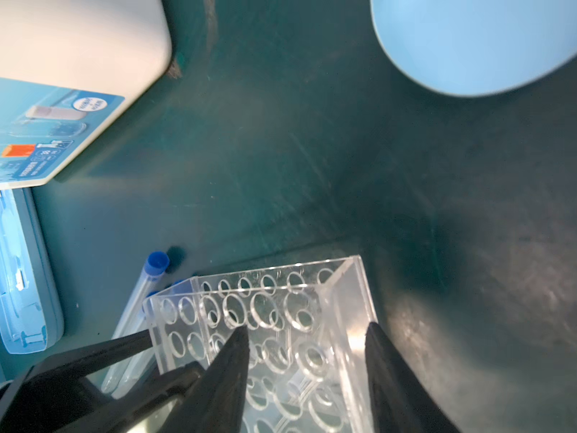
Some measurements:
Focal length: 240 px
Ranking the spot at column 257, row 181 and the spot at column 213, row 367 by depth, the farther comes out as the spot at column 257, row 181.
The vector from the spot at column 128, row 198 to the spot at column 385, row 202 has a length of 8.6 in.
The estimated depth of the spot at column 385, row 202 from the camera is 4.3 in.
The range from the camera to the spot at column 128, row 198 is 8.8 in.
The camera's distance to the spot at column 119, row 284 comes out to 10.1 in.
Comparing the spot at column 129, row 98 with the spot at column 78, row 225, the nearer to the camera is the spot at column 129, row 98.
